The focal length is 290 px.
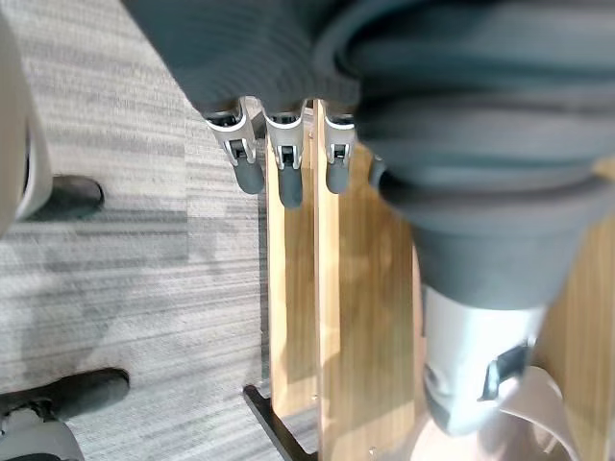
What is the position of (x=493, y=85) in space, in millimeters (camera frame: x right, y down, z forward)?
(26, -22, 43)

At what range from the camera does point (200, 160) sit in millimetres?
529

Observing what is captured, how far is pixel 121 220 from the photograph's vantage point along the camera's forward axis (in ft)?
1.553

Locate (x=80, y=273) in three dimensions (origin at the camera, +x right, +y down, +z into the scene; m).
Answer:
(-0.367, 0.054, 0.449)

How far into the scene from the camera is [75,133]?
1.444ft

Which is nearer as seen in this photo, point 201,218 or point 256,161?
point 256,161

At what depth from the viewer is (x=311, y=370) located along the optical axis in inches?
21.60

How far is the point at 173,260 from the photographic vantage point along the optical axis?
51.2cm

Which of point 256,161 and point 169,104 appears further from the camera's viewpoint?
point 169,104

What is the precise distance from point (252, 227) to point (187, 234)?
119 millimetres

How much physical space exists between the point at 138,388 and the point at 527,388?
0.554 m

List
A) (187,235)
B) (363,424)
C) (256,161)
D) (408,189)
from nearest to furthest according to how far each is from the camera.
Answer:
1. (408,189)
2. (256,161)
3. (363,424)
4. (187,235)

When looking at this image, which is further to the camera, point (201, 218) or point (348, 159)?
point (201, 218)

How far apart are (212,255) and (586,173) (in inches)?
21.84

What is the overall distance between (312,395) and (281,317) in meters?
0.170

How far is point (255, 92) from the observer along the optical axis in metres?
0.077

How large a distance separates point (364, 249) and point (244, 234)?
28.4 centimetres

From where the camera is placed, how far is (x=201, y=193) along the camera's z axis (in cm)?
53.1

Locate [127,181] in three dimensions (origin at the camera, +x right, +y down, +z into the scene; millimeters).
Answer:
(-310, -94, 475)

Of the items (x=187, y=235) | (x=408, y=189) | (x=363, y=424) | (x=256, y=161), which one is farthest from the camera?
(x=187, y=235)

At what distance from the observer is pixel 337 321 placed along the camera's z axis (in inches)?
14.59

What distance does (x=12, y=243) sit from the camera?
407 mm

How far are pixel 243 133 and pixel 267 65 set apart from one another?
64mm
